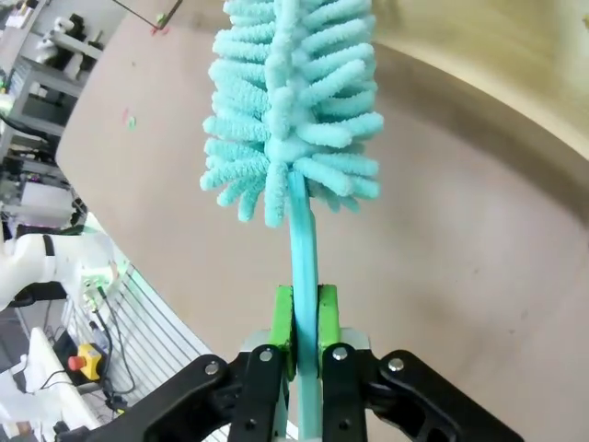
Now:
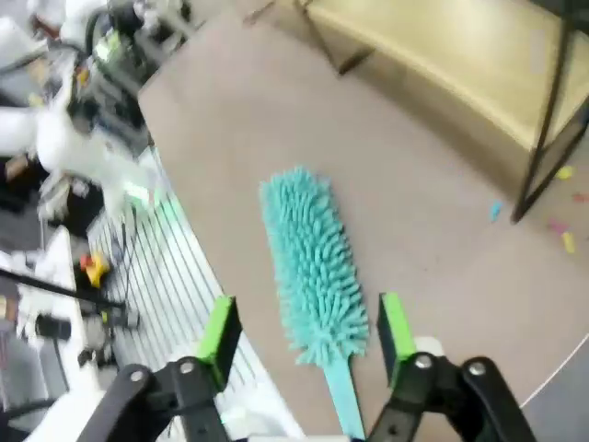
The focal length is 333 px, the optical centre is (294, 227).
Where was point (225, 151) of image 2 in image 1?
[190, 221]
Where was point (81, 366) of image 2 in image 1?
out of view
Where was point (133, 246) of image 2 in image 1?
[117, 327]
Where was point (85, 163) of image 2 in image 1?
[27, 268]
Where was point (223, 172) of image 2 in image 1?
[199, 252]
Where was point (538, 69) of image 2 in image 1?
out of view
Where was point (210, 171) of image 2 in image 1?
[181, 252]
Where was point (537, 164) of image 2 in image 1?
out of view
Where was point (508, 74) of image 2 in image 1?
out of view
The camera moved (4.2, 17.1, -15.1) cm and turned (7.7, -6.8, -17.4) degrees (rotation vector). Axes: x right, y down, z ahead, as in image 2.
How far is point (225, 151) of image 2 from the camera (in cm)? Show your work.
Match in image 1: (190, 221)
Lens distortion: small
Corrected for the turn = (190, 221) rotated by (-7.7, 6.8, 17.4) degrees = (231, 241)
Shift in y = 241 − 151 = 90 px
Pixels from centre = 241 − 227 = 14 px
Depth = (focal length × move down − pixels from centre × move ahead) / shift = (333 × 17.1 − 14 × (-15.1)) / 90 = (5694.3 − (-211.4)) / 90 = 5905.7 / 90 = 65.6 cm
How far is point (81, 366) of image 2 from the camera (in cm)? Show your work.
Match in image 1: out of view, so can't triangulate
Depth by eye ≈ 71.9 cm
